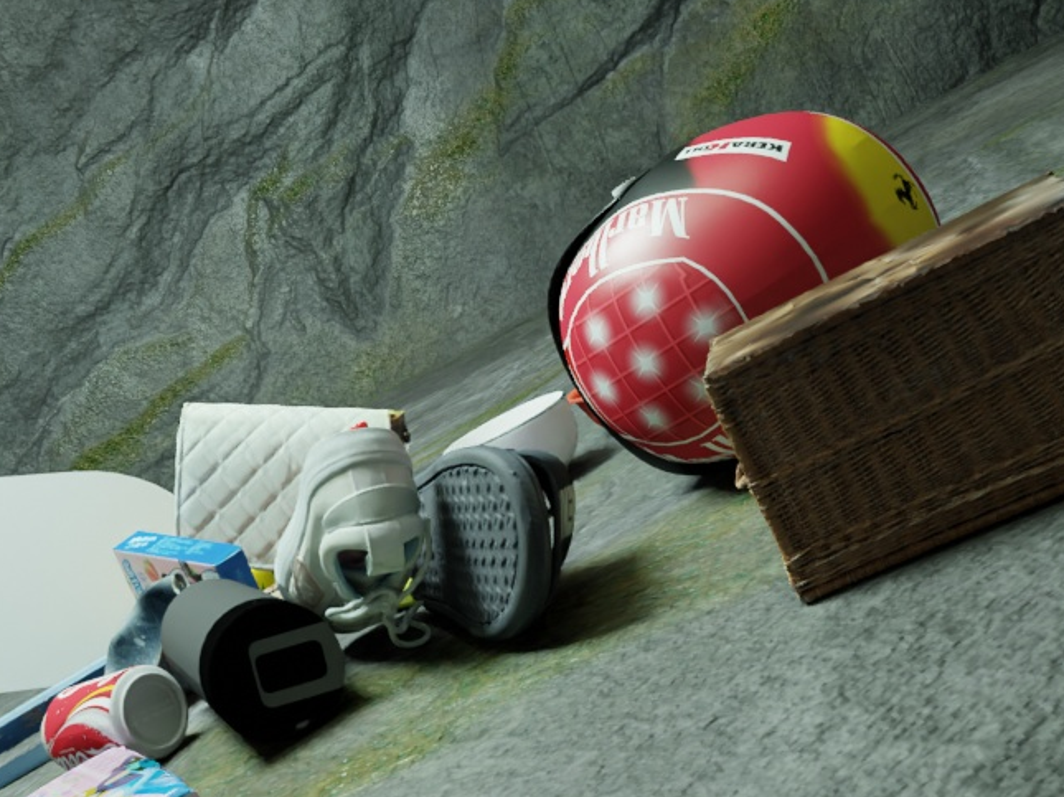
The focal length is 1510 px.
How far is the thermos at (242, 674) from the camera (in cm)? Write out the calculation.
Edge pixels: (185, 588), (327, 715)
Physical size across the view ~ 12.5 cm
Apparent size = sqrt((327 - 185)**2 + (715 - 588)**2) = 191 px
Distance from the camera = focal length * physical size / apparent size = 1510 * 12.5 / 191 = 98.8 cm
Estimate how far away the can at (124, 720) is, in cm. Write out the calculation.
Edge pixels: (41, 723), (188, 709)
Physical size across the view ~ 10.2 cm
Apparent size = sqrt((188 - 41)**2 + (723 - 709)**2) = 148 px
Distance from the camera = focal length * physical size / apparent size = 1510 * 10.2 / 148 = 104.1 cm
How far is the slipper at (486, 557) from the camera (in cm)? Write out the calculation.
Edge pixels: (495, 447), (495, 643)
Physical size across the view ~ 11.8 cm
Apparent size = 643 - 447 = 196 px
Distance from the camera = focal length * physical size / apparent size = 1510 * 11.8 / 196 = 90.9 cm
